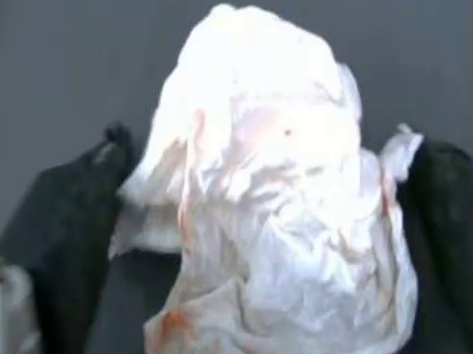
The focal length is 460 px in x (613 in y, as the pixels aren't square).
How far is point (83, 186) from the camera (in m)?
0.094
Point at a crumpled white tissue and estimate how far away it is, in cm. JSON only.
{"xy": [275, 219], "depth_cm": 8.7}
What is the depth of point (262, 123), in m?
0.092
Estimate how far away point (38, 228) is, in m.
0.083
